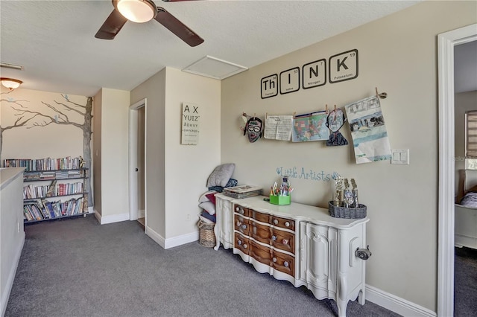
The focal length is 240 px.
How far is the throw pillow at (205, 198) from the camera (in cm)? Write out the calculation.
Opposite edges: (198, 201), (215, 191)
Real span ~ 28.2 cm
Span in pixels = sqrt((215 - 198)**2 + (201 - 191)**2) = 20 px
Depth = focal length * real span / span in pixels = 240 * 28.2 / 20 = 338.4 cm
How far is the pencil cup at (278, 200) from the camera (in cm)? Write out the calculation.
Opposite edges: (269, 200), (291, 200)
Real span ~ 22.5 cm
Span in pixels = 291 - 269 = 22 px
Depth = focal length * real span / span in pixels = 240 * 22.5 / 22 = 245.5 cm
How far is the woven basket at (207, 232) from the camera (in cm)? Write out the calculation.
Opposite edges: (206, 222), (207, 247)
Real span ~ 33.1 cm
Span in pixels = sqrt((207 - 206)**2 + (247 - 222)**2) = 25 px
Depth = focal length * real span / span in pixels = 240 * 33.1 / 25 = 317.8 cm
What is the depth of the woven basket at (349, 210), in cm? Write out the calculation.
Opposite edges: (328, 208), (366, 212)
Real span ~ 31.4 cm
Span in pixels = sqrt((366 - 328)**2 + (212 - 208)**2) = 38 px
Depth = focal length * real span / span in pixels = 240 * 31.4 / 38 = 198.3 cm
